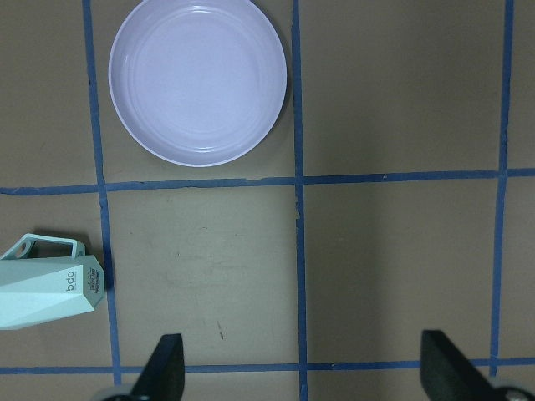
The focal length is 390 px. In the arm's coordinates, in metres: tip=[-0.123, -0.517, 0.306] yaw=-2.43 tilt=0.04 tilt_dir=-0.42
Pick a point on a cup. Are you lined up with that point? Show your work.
Cup: pixel (50, 290)
Going straight down, the gripper lands at: (286, 229)
Offset right in the image ≈ -0.259 m
Offset up in the image ≈ -0.054 m
Image right, in the arm's axes = (cos(yaw), sin(yaw)) = (cos(-2.43), sin(-2.43)) = (-0.757, -0.653)
Image up, in the arm's axes = (-sin(yaw), cos(yaw)) = (0.653, -0.757)
Move = offset right * image right + offset up * image up = -0.259 * (-0.757, -0.653) + (-0.054) * (0.653, -0.757) = (0.161, 0.210) m
Target = tip + move = (-0.123, -0.517) + (0.161, 0.210) = (0.038, -0.307) m
Length of the move = sqrt(0.161^2 + 0.210^2) = 0.265 m
Lined up (within 0.02 m)? 0.265 >= 0.02, so no
